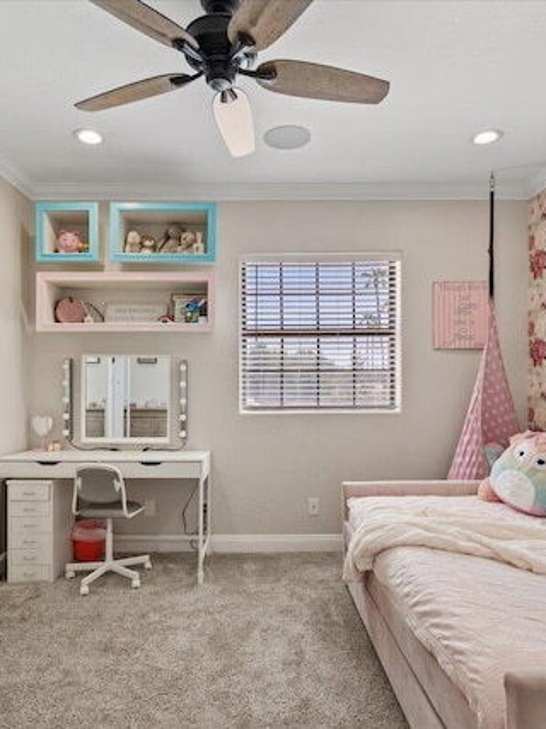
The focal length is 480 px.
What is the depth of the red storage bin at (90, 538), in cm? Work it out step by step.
Edge pixels: (88, 519), (88, 562)
True size ~ 29.2 cm
Size in the image = 562 - 519 = 43 px
Distance from the camera = focal length * true size / size in the image = 480 * 29.2 / 43 = 326.0 cm
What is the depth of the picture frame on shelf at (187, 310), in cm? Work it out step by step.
Edge pixels: (171, 308), (208, 308)
True size ~ 26.3 cm
Size in the image = 208 - 171 = 37 px
Distance from the camera = focal length * true size / size in the image = 480 * 26.3 / 37 = 341.2 cm
